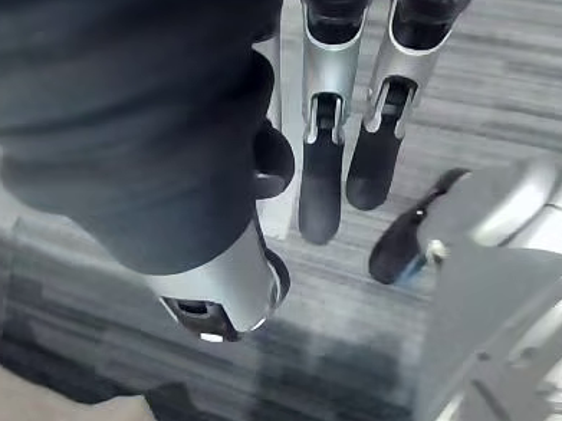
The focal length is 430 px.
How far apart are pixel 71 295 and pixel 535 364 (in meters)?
0.737

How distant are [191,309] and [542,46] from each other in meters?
0.623

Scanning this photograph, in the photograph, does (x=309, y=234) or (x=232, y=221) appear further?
(x=309, y=234)

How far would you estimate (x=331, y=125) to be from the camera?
0.496ft

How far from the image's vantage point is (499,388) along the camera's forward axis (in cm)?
17.5

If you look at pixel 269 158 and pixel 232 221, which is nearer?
pixel 232 221

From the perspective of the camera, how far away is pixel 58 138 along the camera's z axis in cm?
5.4

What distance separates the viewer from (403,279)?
61.0cm

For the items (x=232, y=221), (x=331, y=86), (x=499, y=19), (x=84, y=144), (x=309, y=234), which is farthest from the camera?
(x=499, y=19)

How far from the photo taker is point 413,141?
0.596 m

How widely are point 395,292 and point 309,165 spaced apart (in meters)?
0.500

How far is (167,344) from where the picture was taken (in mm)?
703

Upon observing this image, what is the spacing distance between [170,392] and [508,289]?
0.622 m

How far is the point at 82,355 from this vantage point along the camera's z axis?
74.4 cm

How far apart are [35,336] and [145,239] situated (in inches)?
33.07

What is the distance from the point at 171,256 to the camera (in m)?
0.075

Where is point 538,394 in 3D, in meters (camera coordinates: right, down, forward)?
(0.092, 0.066, 0.159)

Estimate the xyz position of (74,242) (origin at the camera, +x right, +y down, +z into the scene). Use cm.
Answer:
(-35.1, 5.3, 73.0)

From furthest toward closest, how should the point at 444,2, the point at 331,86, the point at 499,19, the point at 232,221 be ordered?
the point at 499,19 > the point at 331,86 > the point at 444,2 > the point at 232,221

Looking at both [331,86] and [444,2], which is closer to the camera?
[444,2]

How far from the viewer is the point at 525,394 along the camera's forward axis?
6.43 inches

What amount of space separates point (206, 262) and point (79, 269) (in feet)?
2.417

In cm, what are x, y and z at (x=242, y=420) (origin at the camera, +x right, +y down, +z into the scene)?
(-6.1, 32.9, 68.4)
